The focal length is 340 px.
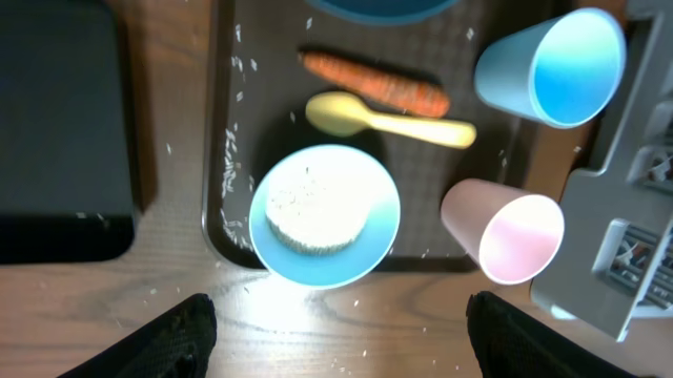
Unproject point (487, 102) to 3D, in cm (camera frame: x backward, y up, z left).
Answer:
(-31.1, 8.0, -13.5)

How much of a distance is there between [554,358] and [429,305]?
0.338 metres

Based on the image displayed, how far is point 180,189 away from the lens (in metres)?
0.282

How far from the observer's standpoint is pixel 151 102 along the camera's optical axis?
0.848 ft

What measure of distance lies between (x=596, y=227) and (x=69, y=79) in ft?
1.550

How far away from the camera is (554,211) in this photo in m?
0.269

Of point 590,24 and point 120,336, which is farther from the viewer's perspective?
point 120,336

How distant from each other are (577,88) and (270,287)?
312 millimetres

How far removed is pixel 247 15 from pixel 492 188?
0.243 metres

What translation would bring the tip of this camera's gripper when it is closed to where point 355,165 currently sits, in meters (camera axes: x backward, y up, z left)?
(-0.180, 0.053, -0.014)

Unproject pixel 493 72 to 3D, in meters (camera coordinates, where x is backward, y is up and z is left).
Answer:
(-0.274, 0.094, -0.124)

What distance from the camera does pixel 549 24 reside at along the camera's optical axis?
22.5 centimetres

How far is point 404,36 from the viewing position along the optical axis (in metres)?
0.284

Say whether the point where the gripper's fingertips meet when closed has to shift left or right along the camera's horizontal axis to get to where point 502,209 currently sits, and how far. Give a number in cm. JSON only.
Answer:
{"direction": "right", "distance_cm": 12.3}

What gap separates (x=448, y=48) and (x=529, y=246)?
0.185 m

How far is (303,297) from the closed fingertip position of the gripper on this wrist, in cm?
25.9

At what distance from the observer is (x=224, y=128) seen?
0.273 metres

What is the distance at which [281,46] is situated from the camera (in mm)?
265

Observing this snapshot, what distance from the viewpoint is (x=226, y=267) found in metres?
0.312

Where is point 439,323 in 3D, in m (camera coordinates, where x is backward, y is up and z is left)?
(-0.390, -0.154, -0.114)

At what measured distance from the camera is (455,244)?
1.173 ft

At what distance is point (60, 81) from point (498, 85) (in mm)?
325

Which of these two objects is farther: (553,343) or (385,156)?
(385,156)

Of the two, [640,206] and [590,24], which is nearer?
[590,24]

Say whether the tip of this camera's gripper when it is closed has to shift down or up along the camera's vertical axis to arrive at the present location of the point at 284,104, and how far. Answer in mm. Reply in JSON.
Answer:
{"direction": "up", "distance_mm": 103}

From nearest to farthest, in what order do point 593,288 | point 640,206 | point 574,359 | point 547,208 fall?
point 574,359 < point 547,208 < point 640,206 < point 593,288

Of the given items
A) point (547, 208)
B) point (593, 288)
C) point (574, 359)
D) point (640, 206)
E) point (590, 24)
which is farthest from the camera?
point (593, 288)
